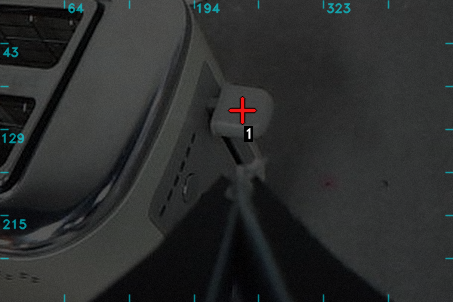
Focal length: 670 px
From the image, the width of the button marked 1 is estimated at 1.1 in.
